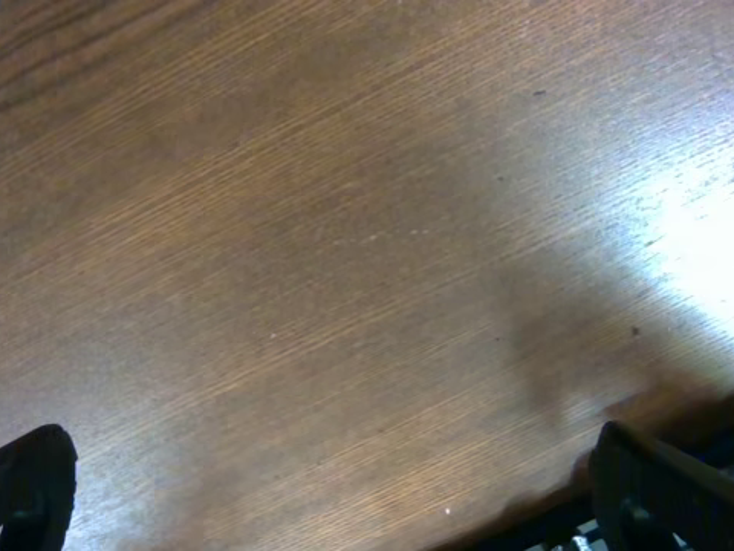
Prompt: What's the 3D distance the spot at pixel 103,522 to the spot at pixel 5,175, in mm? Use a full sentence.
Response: A string stretched from the spot at pixel 103,522 to the spot at pixel 5,175 would measure 200 mm.

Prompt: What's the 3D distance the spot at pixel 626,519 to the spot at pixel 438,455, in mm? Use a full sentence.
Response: A string stretched from the spot at pixel 626,519 to the spot at pixel 438,455 would measure 200 mm.

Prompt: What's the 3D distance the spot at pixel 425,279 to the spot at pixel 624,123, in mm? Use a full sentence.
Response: A string stretched from the spot at pixel 425,279 to the spot at pixel 624,123 would measure 123 mm.

